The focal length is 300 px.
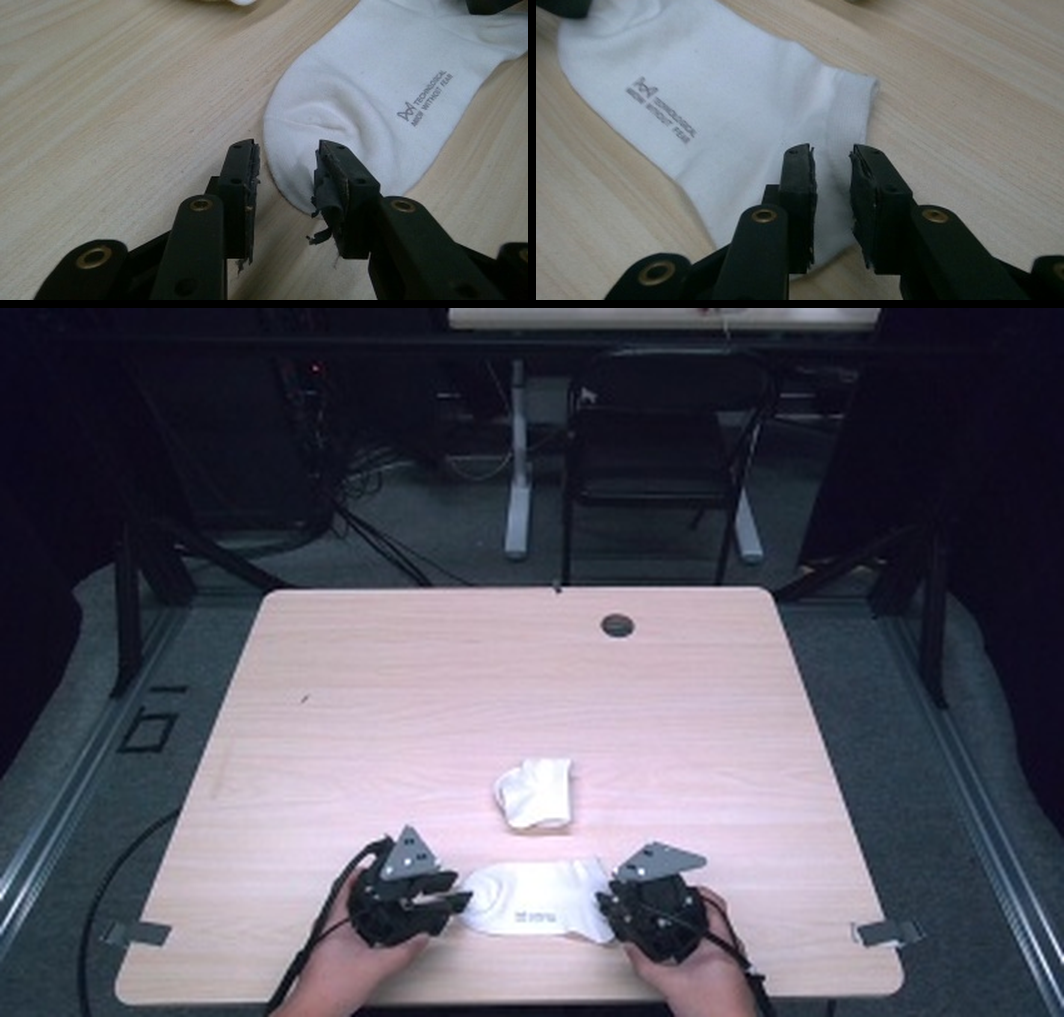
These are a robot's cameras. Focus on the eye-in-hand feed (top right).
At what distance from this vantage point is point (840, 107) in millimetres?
112

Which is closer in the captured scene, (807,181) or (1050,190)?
(807,181)

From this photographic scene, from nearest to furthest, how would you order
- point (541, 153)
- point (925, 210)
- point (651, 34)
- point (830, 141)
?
point (925, 210), point (830, 141), point (541, 153), point (651, 34)

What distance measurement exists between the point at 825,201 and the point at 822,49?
0.274 feet

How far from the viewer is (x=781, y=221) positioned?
6.6cm

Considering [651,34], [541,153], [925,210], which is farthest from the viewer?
[651,34]

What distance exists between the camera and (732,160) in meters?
0.106

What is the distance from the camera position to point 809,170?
80mm

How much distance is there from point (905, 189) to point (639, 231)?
0.325 feet

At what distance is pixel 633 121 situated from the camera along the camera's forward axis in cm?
13.4

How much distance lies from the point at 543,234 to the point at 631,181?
0.036 metres

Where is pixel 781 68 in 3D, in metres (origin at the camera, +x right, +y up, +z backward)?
(-0.009, 0.038, -0.139)

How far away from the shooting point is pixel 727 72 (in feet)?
0.467

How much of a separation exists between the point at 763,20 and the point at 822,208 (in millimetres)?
110

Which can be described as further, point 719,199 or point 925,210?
point 719,199

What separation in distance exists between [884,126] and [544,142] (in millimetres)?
149

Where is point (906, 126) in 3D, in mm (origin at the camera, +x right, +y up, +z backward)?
(46, 10, -128)

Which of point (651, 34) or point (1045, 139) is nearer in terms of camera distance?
point (1045, 139)

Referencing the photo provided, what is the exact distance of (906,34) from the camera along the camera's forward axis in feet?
0.490

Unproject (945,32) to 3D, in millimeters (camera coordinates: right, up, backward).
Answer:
(73, 59, -149)

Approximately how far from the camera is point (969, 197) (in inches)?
4.53

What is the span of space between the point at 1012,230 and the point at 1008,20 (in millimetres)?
109

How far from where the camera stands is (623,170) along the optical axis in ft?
0.411
